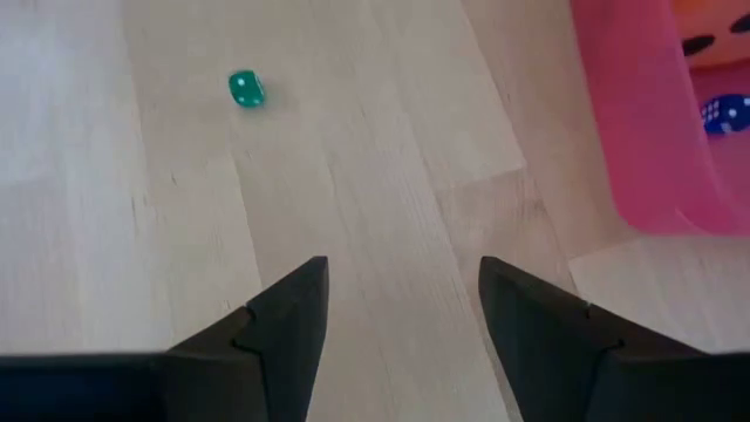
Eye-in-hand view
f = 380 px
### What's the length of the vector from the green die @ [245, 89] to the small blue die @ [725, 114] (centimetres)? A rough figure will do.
I'd say 23 centimetres.

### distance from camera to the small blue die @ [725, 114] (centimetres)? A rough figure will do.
Looks like 17 centimetres.

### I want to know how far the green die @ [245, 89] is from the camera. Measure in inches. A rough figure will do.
Depth: 8 inches.

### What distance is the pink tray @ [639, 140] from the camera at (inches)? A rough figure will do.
The depth is 6 inches.

